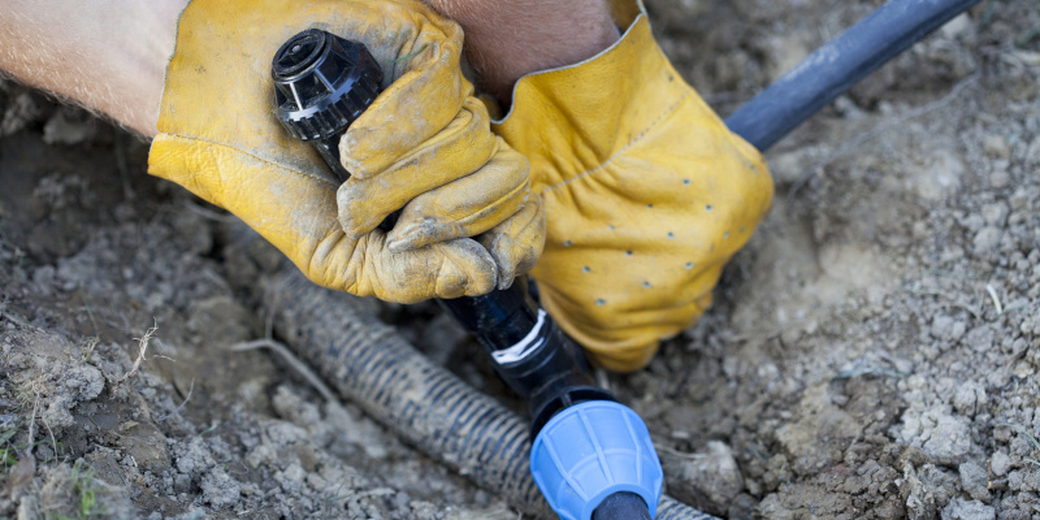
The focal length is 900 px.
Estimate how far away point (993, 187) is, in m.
0.53
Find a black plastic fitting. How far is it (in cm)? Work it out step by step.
Position in the image: (323, 89)
Opposite edges: (321, 30), (339, 180)
Size in the image = sqrt((339 - 321)^2 + (180 - 30)^2) = 151 px
True size ≈ 6.5 cm
Depth = focal length * true size / size in the image = 900 * 6.5 / 151 = 38.7 cm
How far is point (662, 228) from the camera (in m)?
0.51
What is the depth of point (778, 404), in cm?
51.5
